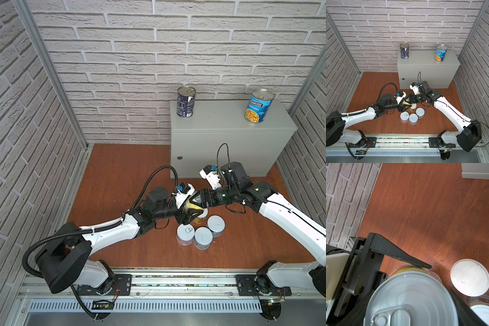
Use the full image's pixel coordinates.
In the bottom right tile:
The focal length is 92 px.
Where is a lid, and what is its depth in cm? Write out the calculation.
Pixel: (410, 297)
Opposite edges: (370, 298), (451, 298)
Size in the image = 451 - 370 = 81 px
Real size ≈ 6.5 cm
Depth = focal length × real size / size in the image = 92 × 6.5 / 81 = 7.4 cm
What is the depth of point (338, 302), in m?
0.098
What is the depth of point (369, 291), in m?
0.124
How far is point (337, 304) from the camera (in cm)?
9.8
